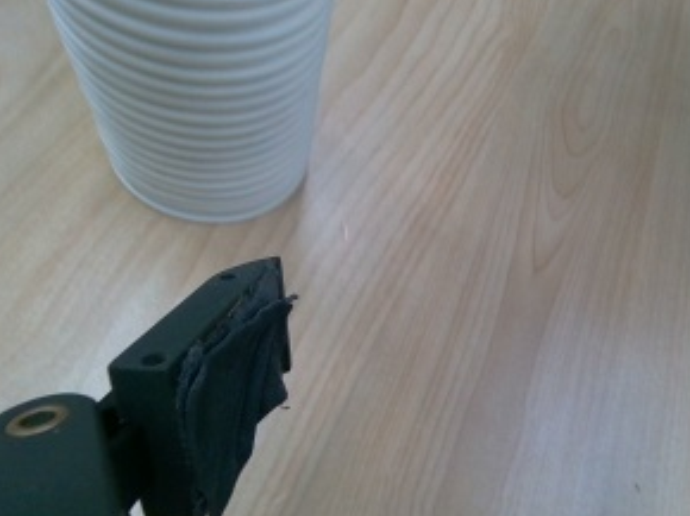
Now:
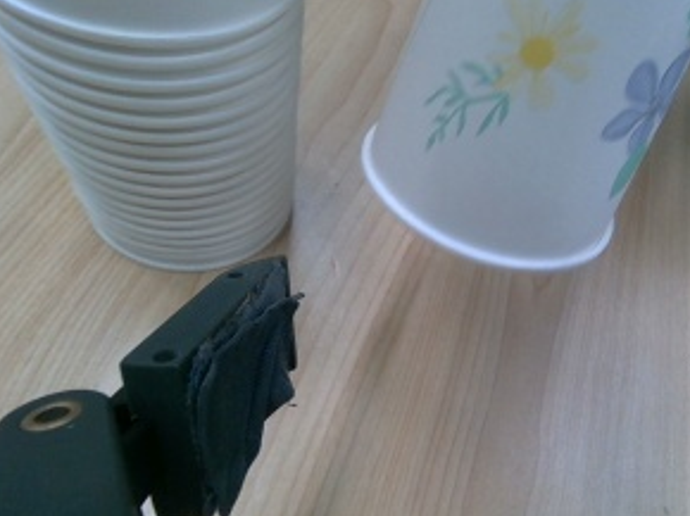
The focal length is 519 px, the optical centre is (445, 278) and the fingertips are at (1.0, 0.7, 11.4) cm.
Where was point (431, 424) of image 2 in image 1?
[424, 388]
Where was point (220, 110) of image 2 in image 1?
[249, 68]
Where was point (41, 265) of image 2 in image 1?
[63, 204]
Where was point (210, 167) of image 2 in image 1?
[234, 123]
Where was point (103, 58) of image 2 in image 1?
[142, 8]
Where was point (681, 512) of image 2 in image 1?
[652, 490]
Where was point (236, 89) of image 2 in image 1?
[267, 49]
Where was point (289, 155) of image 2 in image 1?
[309, 117]
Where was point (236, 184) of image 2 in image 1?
[257, 141]
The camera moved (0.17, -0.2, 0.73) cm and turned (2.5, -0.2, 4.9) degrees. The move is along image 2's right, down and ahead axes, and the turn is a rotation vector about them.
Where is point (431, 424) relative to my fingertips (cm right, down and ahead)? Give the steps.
In image 1: (424, 388)
Lens distortion: small
Without the rotation = (424, 388) rotated by (-2.5, 0.2, -4.9) degrees = (436, 413)
Shift in y = 413 − 424 = -11 px
Pixels from centre = 413 − 278 = 135 px
Depth = (focal length × move down − pixels from centre × move ahead) / shift = (519 × (-0.2) − 135 × 0.73) / (-11) = (-103.8 − 98.55) / (-11) = -202.35 / (-11) = 18.4 cm
Right of the camera = (x − centre x) × depth / focal length = (431 − 445) × 18.4 / 519 = -0.5 cm
Down from the camera = (y − centre y) × depth / focal length = (424 − 278) × 18.4 / 519 = 5.2 cm
Offset = (right, down, depth) − fingertips = (-0.5, 5.2, 18.4) − (1.0, 0.7, 11.4) = (-1.5, 4.5, 7.0) cm
Between the fingers? no
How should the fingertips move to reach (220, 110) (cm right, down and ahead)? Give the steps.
In image 1: (249, 68)
Lens distortion: small
Without the rotation = (249, 68) rotated by (-2.5, 0.2, -4.9) degrees = (238, 111)
Shift in x = 238 − 220 = 18 px
Pixels from centre = 238 − 445 = -207 px
Depth = (focal length × move right − pixels from centre × move ahead) / shift = (519 × 0.17 − (-207) × 0.73) / 18 = (88.23 − (-151.11)) / 18 = 239.34 / 18 = 13.3 cm
Right of the camera = (x − centre x) × depth / focal length = (220 − 445) × 13.3 / 519 = -5.8 cm
Down from the camera = (y − centre y) × depth / focal length = (110 − 278) × 13.3 / 519 = -4.3 cm
Offset = (right, down, depth) − fingertips = (-5.8, -4.3, 13.3) − (1.0, 0.7, 11.4) = (-6.8, -5.0, 1.9) cm
Between the fingers? no
